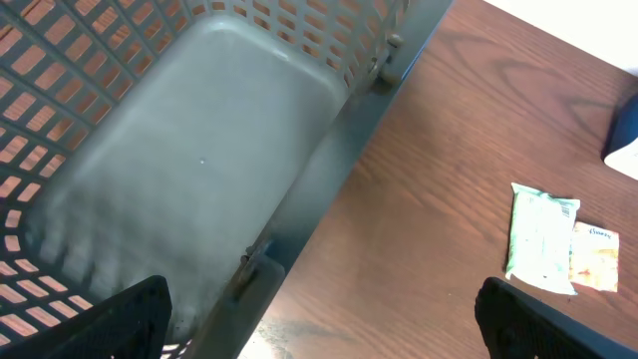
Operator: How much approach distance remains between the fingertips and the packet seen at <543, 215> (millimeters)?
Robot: 291 mm
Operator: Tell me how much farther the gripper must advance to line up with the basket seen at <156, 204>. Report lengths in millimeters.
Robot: 263 mm
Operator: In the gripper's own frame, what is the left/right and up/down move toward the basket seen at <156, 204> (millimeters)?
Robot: left by 198 mm / down by 125 mm
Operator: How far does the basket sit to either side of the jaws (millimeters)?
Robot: left by 198 mm
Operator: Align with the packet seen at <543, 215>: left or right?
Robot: right
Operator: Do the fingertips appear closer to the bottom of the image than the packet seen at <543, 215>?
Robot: yes
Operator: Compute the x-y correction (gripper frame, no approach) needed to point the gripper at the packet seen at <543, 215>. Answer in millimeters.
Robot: right by 295 mm / down by 157 mm
